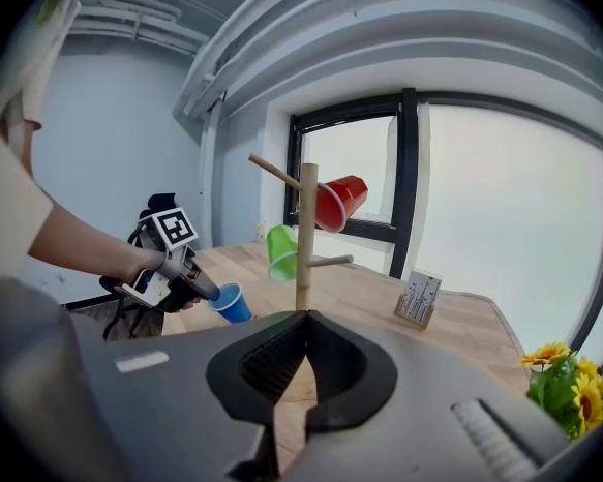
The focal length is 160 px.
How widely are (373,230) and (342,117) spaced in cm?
80.9

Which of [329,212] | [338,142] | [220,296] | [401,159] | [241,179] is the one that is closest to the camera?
[329,212]

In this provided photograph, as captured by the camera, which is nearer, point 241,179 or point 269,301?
point 269,301

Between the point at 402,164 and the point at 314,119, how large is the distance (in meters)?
0.758

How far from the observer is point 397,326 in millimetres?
347

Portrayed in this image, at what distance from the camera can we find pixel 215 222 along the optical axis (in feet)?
5.650

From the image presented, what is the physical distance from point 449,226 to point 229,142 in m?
1.946

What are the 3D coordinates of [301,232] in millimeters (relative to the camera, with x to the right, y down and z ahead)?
(0, -11, 194)

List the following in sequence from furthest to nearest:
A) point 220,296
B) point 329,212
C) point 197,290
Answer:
point 220,296 → point 197,290 → point 329,212

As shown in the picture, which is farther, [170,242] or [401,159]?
[401,159]

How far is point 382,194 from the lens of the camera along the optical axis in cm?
91.0

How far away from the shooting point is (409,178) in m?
0.700

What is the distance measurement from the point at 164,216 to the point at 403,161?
101.7cm

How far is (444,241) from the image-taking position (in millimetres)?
705

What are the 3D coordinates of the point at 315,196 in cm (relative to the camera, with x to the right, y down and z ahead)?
(1.7, -5.4, 18.2)

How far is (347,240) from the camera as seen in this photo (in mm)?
1085

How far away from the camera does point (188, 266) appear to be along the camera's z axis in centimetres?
23.9

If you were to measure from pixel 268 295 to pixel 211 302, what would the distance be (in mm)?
228

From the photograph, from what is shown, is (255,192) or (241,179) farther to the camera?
(241,179)

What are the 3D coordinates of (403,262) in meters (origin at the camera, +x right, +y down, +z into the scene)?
(0.582, 0.126, 0.792)

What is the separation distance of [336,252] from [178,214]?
1050mm

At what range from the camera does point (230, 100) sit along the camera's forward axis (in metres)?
1.125

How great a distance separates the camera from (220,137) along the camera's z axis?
138.1 cm
